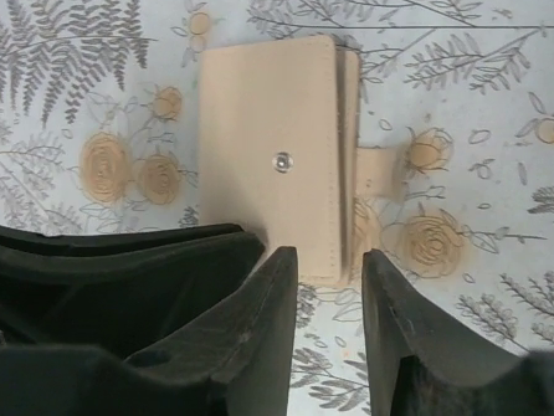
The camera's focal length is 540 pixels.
Is the wallet on the gripper's right or left side?
a: left
b: right
a
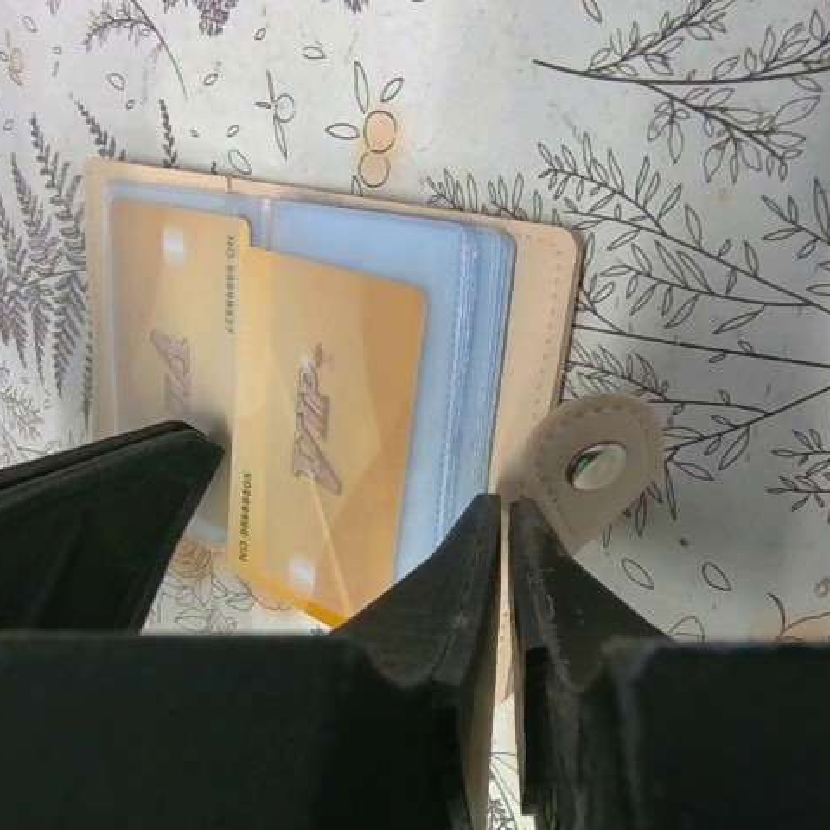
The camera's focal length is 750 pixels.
Is the gold card located at 331,320 on the gripper's right or left side?
a: left
b: right
a
